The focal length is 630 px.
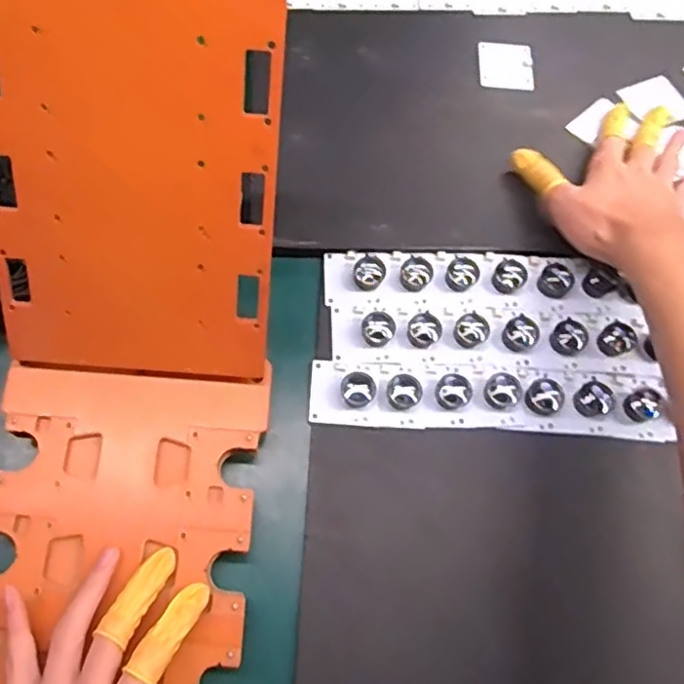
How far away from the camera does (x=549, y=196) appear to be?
47.0 cm

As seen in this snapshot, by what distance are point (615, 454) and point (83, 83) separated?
15.72 inches

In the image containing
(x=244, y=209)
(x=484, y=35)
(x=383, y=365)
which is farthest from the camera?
(x=484, y=35)

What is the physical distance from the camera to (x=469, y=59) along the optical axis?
539 mm

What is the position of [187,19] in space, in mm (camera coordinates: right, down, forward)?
(-73, -153, 285)

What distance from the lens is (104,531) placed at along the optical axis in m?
0.368

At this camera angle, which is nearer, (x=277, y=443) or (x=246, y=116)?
(x=246, y=116)

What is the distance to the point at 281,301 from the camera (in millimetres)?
457

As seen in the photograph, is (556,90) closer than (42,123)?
No

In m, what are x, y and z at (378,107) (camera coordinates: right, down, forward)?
(0.028, -0.193, 0.513)

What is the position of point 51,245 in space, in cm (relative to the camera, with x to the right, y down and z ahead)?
(-16.7, -5.6, 34.1)

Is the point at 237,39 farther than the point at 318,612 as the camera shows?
No

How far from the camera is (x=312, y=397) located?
436 millimetres

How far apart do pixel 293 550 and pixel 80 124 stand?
0.284 metres

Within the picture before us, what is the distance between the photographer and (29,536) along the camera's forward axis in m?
0.358

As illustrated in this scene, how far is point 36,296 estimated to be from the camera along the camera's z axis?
359 millimetres

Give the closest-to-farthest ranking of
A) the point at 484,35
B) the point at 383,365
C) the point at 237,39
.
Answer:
the point at 237,39
the point at 383,365
the point at 484,35

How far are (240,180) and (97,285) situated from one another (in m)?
0.108

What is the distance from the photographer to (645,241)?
1.358 feet

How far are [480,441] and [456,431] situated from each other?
1.7cm

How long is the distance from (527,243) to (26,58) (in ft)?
1.172

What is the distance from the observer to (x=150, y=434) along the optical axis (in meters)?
0.389

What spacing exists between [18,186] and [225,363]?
15.7 centimetres
